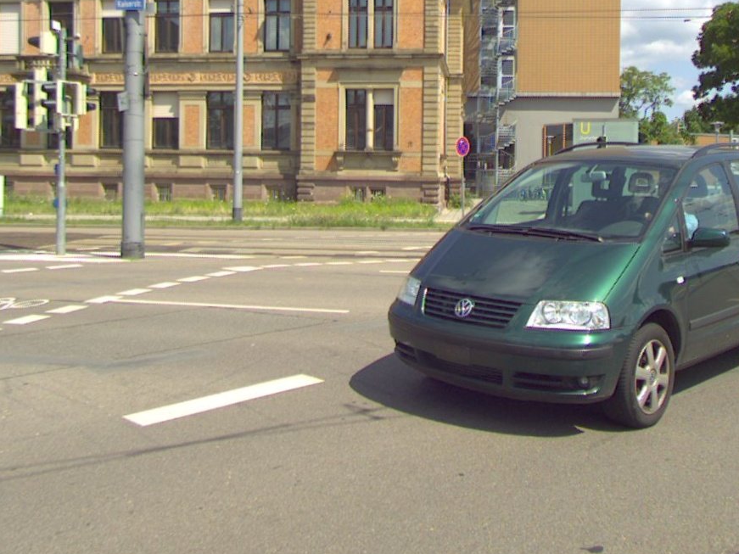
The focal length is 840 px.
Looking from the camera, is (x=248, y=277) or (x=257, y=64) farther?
(x=257, y=64)

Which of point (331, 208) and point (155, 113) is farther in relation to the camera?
point (155, 113)

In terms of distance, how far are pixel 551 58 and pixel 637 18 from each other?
3917cm

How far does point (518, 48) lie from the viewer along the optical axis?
201 ft

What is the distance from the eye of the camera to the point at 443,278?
223 inches

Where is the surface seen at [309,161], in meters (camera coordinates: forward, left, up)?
(36.26, 2.64, 4.81)

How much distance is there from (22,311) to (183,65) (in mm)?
30095

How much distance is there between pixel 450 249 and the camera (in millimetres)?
5922

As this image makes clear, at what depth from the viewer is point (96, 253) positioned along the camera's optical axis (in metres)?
16.4

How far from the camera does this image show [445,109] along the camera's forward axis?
137 feet

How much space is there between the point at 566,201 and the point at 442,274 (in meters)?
2.22

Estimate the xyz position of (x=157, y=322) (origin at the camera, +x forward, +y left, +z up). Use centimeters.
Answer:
(853, 213, -44)

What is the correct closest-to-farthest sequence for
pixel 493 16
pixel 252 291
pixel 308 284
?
pixel 252 291, pixel 308 284, pixel 493 16

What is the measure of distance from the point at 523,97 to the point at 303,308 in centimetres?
5574

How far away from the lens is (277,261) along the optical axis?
1459cm

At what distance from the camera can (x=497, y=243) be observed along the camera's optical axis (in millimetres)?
5692

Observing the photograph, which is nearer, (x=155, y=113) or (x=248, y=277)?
(x=248, y=277)

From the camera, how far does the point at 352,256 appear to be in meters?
16.7

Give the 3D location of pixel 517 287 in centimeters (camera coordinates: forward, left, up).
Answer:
(524, -91, -5)

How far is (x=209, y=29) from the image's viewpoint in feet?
123

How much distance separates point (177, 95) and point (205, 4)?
4.15 metres

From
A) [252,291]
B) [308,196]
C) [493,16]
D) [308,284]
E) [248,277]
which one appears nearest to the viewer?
[252,291]

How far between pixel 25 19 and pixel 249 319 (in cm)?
3509
